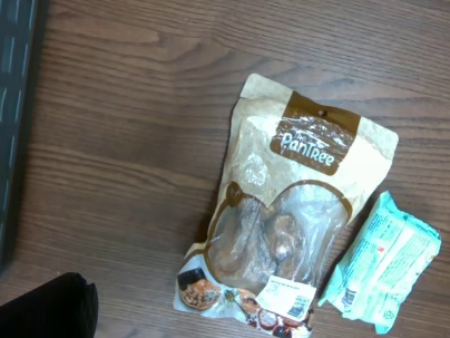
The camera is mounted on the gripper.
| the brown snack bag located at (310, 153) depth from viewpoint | 33.7 centimetres |
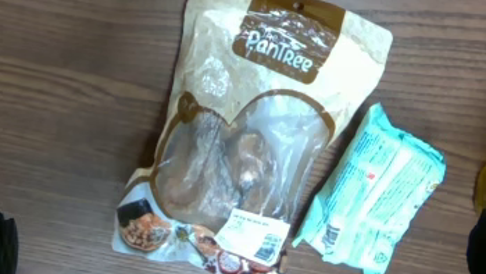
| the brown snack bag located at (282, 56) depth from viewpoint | 33.7 centimetres |
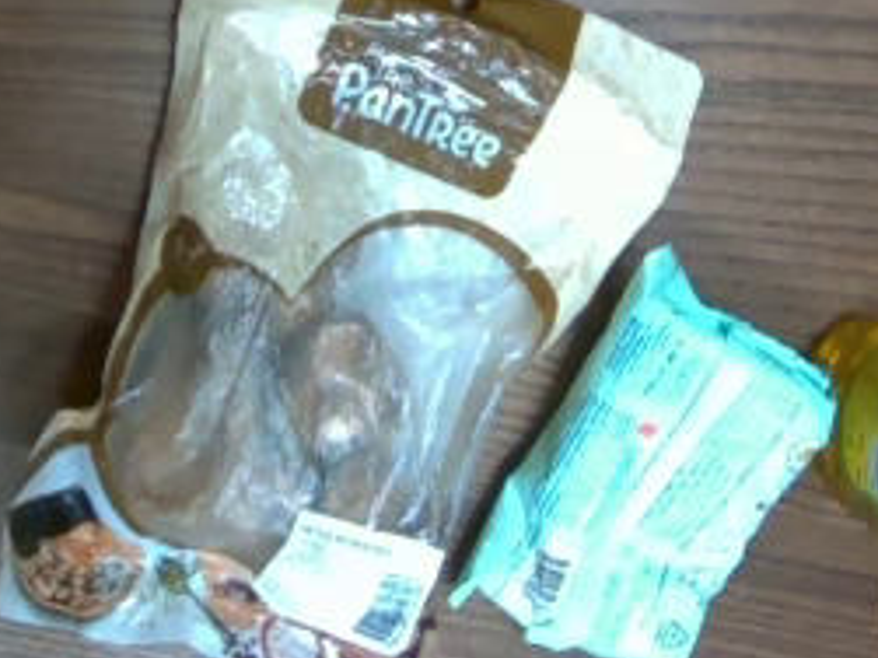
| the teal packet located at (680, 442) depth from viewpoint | 33.9 centimetres |
